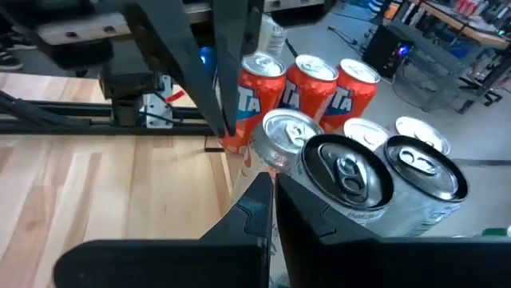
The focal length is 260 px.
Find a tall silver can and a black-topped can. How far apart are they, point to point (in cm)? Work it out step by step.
Tall silver can: at (429, 181), depth ≈ 15.1 cm
Black-topped can: at (338, 168), depth ≈ 14.0 cm
Difference in the image plane ≈ 5.9 cm
Depth difference = 15.1 − 14.0 = 1.1 cm
Straight-line distance = √(difference in the image plane² + depth difference²) = √(5.9² + 1.1²) = 6.0 cm
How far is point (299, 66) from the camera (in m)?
0.30
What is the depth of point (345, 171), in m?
0.14
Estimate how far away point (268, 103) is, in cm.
28.5
